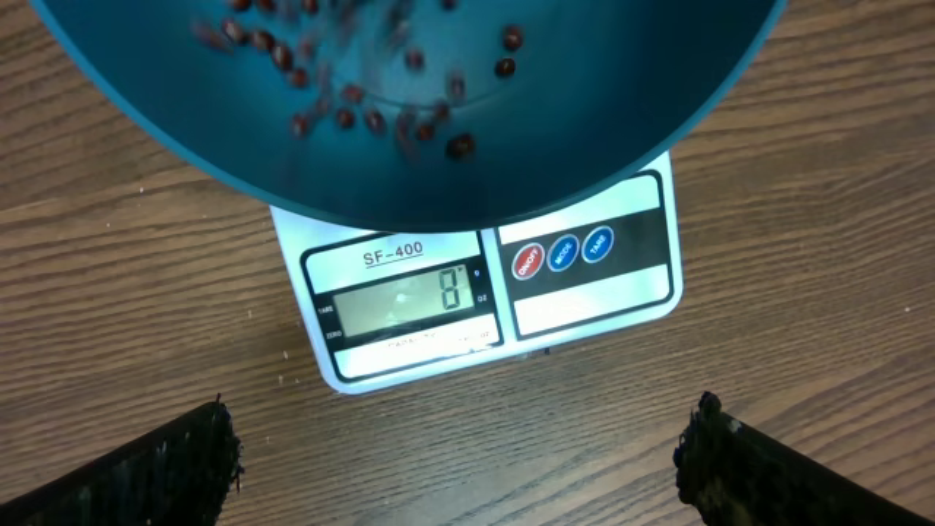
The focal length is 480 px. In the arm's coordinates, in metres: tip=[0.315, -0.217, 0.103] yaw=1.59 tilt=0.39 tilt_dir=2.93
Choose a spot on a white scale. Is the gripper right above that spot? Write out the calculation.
White scale: at (427, 304)
Going straight down, the gripper lands at: (445, 331)
Error right in the picture ≈ -0.007 m
Error up in the picture ≈ 0.011 m
Picture right, in the arm's axes = (cos(yaw), sin(yaw)) = (cos(1.59), sin(1.59)) = (-0.019, 1.000)
Picture up, in the arm's axes = (-sin(yaw), cos(yaw)) = (-1.000, -0.019)
Move = error right × picture right + error up × picture up = -0.007 × (-0.019, 1.000) + 0.011 × (-1.000, -0.019) = (-0.011, -0.007) m
Target = tip + move = (0.315, -0.217) + (-0.011, -0.007) = (0.304, -0.224) m
Distance to move = √((-0.011)² + (-0.007)²) = 0.013 m
Lined up (within 0.02 m)? 0.013 < 0.02, so yes
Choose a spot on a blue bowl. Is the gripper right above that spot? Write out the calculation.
Blue bowl: at (631, 65)
Going straight down, the gripper lands at: (445, 331)
Error right in the picture ≈ 0.055 m
Error up in the picture ≈ 0.091 m
Picture right, in the arm's axes = (cos(yaw), sin(yaw)) = (cos(1.59), sin(1.59)) = (-0.019, 1.000)
Picture up, in the arm's axes = (-sin(yaw), cos(yaw)) = (-1.000, -0.019)
Move = error right × picture right + error up × picture up = 0.055 × (-0.019, 1.000) + 0.091 × (-1.000, -0.019) = (-0.092, 0.053) m
Target = tip + move = (0.315, -0.217) + (-0.092, 0.053) = (0.223, -0.164) m
Distance to move = √((-0.092)² + 0.053²) = 0.106 m
Lined up (within 0.02 m)? 0.106 ≥ 0.02, so no
